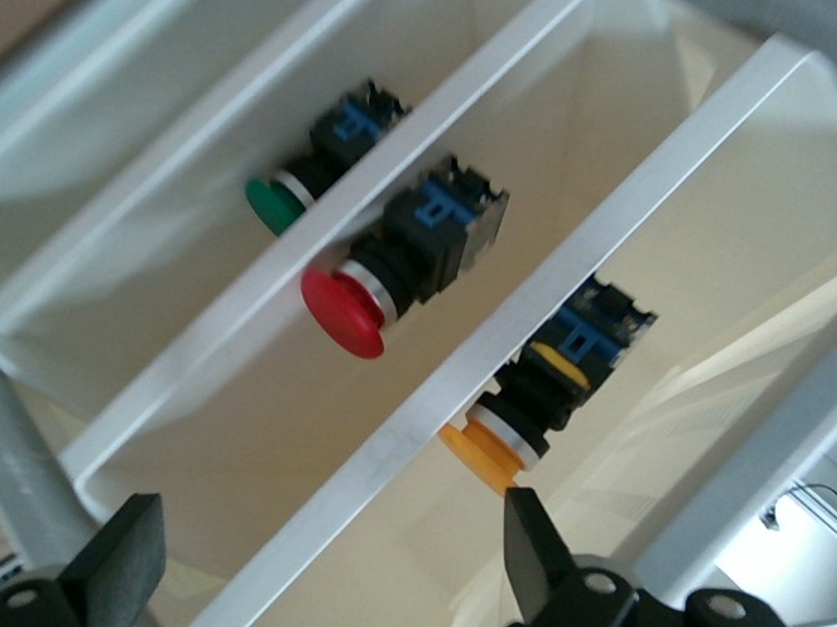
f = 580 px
What forward advance puts the fingertips level with the green button @ (311, 174)?
A: 96 mm
B: 58 mm
A: 96 mm
Distance the end effector must still advance to draw even with the red button @ (393, 279)?
A: 93 mm
B: 43 mm
B: 43 mm
Sideways and up-down adjustment to point the claw at the red button @ (393, 279)?
A: right: 17 mm, down: 60 mm
B: right: 17 mm, up: 60 mm
B: right: 17 mm, up: 60 mm
Looking at this frame, should the TCP go left to align with the green button @ (311, 174)?
A: No
B: Yes
B: Yes
